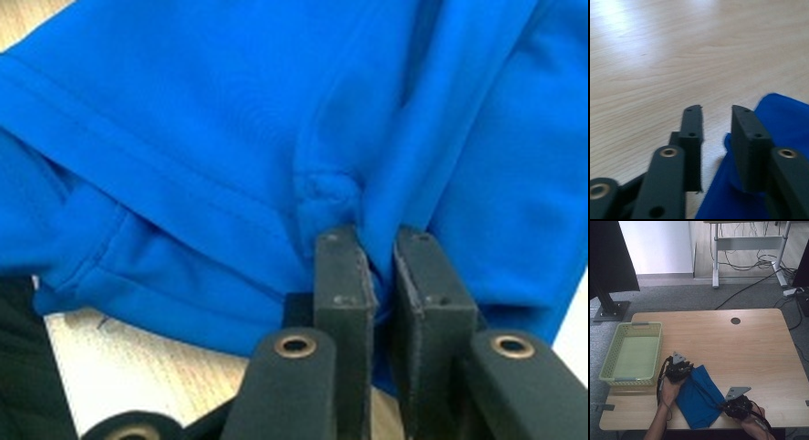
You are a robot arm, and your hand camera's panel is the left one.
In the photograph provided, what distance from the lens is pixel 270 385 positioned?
0.06 meters

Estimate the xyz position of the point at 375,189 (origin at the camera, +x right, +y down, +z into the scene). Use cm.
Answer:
(1.7, -0.6, 10.6)

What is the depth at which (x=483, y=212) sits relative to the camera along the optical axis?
103 millimetres

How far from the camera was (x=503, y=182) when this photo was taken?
0.11 metres

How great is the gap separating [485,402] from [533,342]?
0.01 metres

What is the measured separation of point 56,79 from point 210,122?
0.04 meters

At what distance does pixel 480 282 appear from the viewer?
0.09 metres

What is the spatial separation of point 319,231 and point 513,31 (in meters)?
0.07

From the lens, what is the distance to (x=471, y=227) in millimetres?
102

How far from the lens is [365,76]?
13.2 centimetres

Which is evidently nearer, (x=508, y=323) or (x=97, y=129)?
(x=508, y=323)

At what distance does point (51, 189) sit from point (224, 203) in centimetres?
3.6

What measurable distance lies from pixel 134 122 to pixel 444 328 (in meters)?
0.09

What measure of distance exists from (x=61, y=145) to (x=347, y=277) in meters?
0.07

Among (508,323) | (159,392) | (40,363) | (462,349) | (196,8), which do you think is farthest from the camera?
(40,363)

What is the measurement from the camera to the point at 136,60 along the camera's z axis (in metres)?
0.13

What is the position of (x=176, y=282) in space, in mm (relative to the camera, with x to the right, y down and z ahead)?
(-24, 13, 103)

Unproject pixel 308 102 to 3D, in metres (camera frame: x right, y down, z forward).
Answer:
(0.004, -0.030, 0.130)

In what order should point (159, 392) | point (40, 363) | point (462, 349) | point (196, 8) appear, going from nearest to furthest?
point (462, 349) < point (159, 392) < point (196, 8) < point (40, 363)

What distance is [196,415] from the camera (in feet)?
0.35

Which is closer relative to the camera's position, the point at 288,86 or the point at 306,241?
the point at 306,241

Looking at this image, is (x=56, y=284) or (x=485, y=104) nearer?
(x=56, y=284)

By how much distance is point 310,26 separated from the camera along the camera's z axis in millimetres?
148
